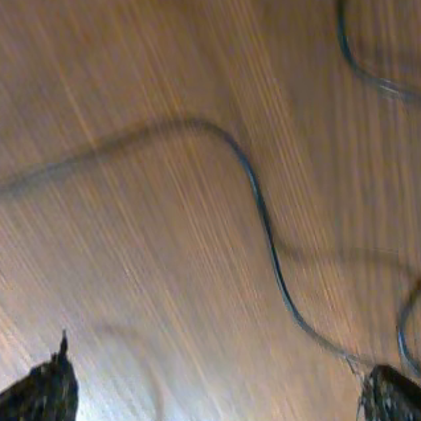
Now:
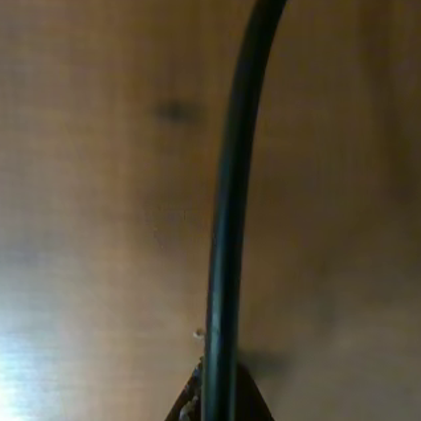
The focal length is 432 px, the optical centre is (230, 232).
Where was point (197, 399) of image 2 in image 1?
on the gripper
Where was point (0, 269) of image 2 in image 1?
out of view
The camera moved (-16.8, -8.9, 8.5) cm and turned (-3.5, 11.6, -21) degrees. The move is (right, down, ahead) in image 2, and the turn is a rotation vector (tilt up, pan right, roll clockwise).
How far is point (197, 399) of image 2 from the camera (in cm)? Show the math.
Match in image 1: it moves with the camera, so can't triangulate
Depth ~ 7.5 cm
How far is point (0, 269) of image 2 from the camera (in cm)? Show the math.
Match in image 1: out of view, so can't triangulate
Depth ~ 8.2 cm
